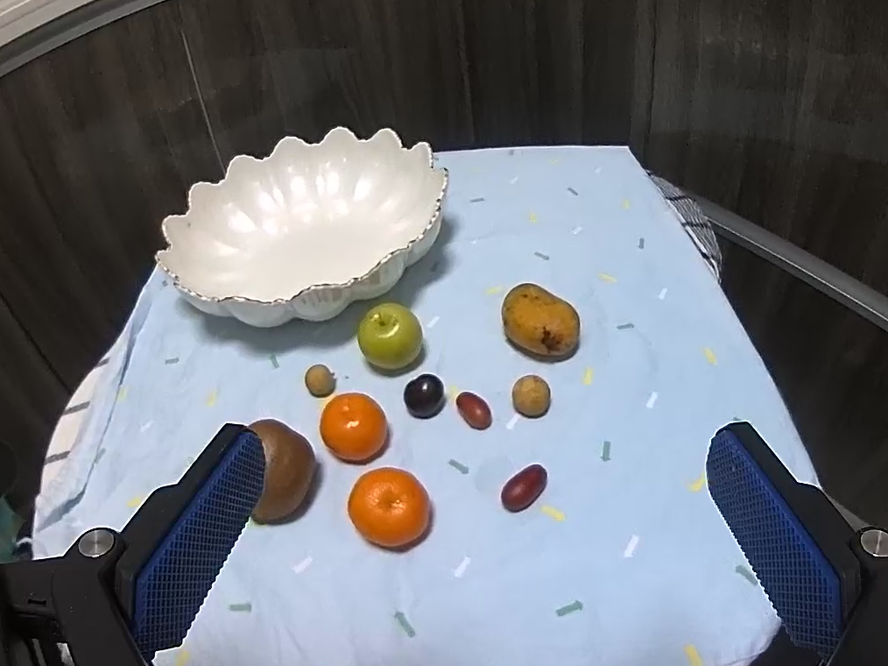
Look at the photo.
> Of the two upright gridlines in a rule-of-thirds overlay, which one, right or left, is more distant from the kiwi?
right
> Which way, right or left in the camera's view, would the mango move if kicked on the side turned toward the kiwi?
right
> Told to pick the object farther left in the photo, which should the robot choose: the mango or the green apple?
the green apple
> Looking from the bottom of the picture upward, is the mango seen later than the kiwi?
yes
